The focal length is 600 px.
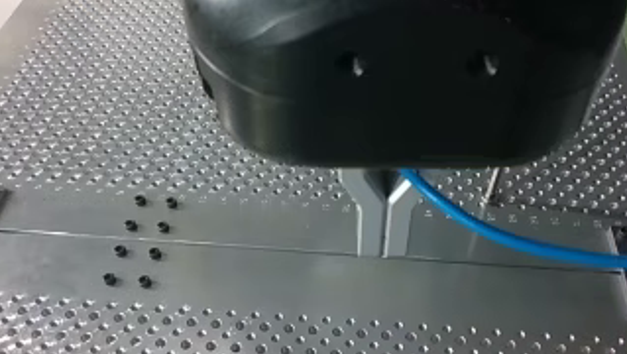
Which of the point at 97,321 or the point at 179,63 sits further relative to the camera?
the point at 179,63

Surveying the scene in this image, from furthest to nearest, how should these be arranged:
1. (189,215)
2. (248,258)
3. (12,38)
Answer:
(12,38) > (189,215) > (248,258)

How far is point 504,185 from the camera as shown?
59.1cm

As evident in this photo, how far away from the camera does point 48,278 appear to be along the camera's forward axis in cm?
52.2

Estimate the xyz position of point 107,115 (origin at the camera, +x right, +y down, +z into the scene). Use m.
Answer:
(-0.225, -0.067, 0.669)

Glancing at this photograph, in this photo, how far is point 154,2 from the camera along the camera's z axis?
2.707 feet

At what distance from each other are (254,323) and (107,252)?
0.506 ft

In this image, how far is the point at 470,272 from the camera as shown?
52.0cm

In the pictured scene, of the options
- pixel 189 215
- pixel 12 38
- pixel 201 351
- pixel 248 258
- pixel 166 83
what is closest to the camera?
pixel 201 351

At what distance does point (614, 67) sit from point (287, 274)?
0.490 metres

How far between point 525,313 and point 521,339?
2.6 cm

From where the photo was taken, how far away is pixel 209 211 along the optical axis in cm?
57.2

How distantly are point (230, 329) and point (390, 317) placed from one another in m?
0.131

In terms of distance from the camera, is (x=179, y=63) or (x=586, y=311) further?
(x=179, y=63)

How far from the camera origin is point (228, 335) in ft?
1.588

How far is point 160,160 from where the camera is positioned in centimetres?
62.0

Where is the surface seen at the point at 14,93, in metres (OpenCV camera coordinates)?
(-0.334, -0.093, 0.694)

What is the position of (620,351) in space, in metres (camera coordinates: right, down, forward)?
(0.246, 0.140, 0.465)

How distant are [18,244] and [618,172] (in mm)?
582

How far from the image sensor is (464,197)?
581mm

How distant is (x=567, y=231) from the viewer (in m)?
0.551

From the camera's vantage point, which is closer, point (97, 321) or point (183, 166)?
point (97, 321)

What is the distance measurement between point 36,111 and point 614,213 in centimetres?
61.1
